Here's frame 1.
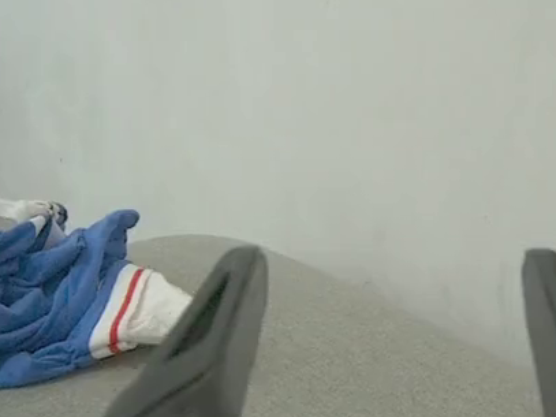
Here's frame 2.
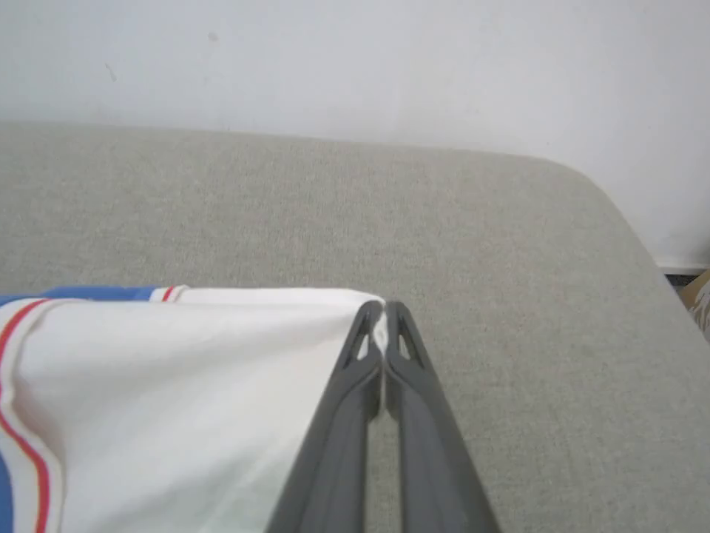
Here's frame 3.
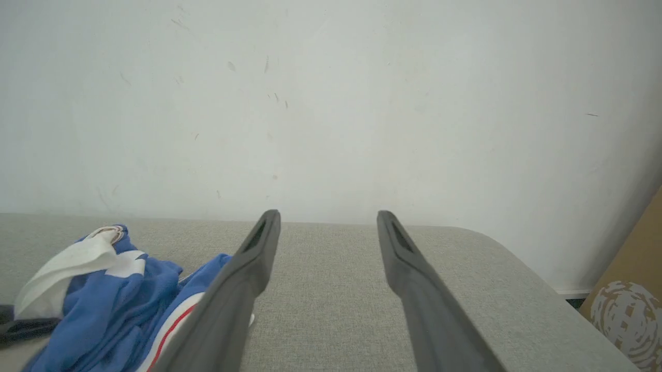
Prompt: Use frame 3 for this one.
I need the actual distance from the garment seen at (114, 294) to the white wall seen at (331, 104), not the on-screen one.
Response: around 42.9 cm

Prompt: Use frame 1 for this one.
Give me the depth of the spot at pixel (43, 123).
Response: around 122.0 cm

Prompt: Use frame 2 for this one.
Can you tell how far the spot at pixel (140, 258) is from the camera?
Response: around 25.1 cm

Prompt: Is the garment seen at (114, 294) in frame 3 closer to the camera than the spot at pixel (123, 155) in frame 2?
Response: yes

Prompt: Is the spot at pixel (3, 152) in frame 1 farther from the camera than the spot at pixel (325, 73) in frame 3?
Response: yes

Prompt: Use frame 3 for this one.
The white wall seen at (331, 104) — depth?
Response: around 50.2 cm

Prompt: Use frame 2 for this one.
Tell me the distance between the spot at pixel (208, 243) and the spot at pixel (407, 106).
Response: around 33.2 cm

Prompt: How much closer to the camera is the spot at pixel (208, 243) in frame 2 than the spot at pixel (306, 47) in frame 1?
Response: 41.6 cm

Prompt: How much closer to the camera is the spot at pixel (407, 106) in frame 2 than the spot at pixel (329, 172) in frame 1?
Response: 23.0 cm

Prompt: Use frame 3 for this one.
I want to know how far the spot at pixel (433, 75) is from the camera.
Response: around 48.4 cm

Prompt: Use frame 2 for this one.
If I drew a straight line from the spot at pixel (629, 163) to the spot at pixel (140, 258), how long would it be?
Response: around 65.0 cm

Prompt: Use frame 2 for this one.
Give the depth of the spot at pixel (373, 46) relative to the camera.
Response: around 41.5 cm

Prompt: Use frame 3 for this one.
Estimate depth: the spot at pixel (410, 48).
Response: around 46.5 cm

